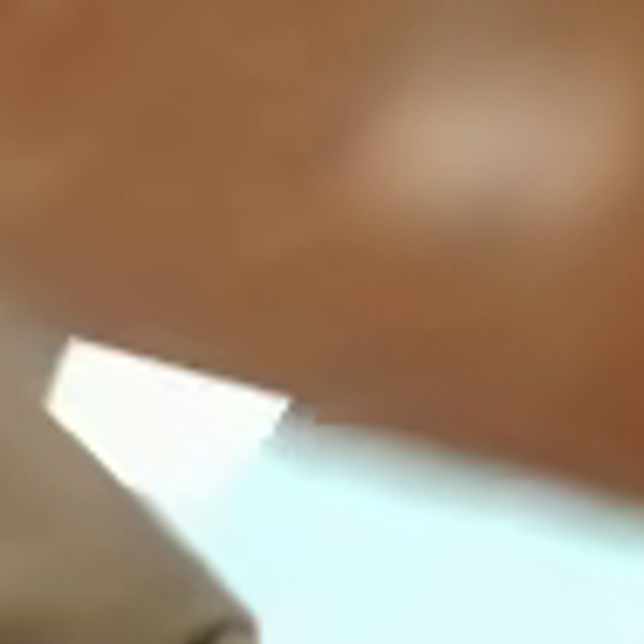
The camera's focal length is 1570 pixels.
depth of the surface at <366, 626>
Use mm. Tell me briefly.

The camera is 747 mm from the surface at <366, 626>.

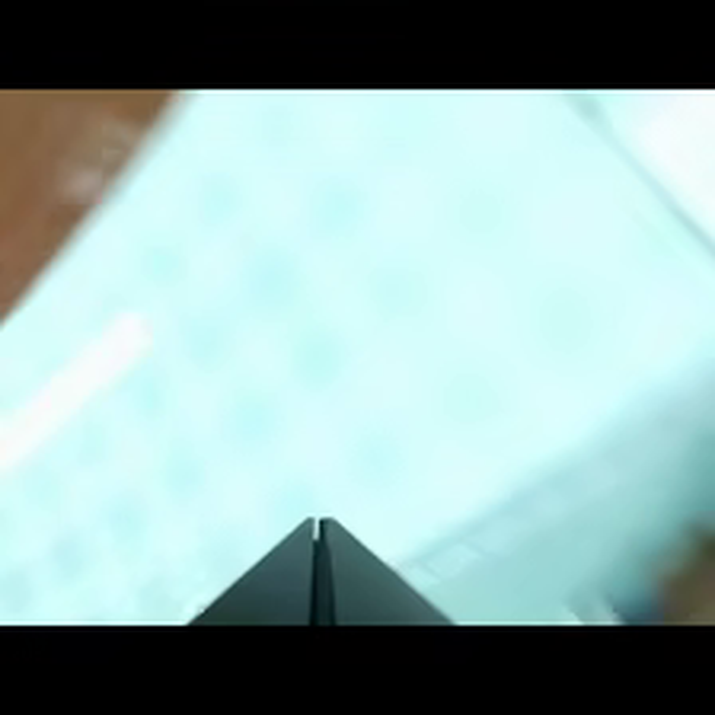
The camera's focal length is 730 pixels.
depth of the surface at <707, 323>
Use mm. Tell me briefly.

The camera is 412 mm from the surface at <707, 323>.

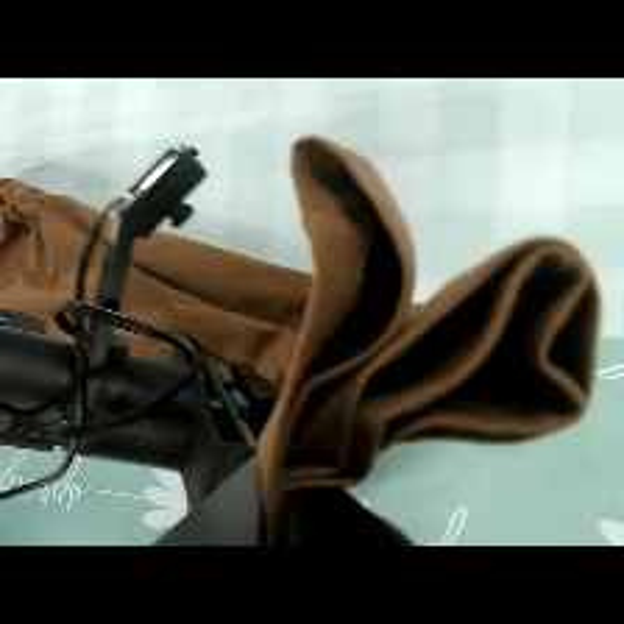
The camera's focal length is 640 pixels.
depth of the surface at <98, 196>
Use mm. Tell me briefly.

The camera is 537 mm from the surface at <98, 196>.

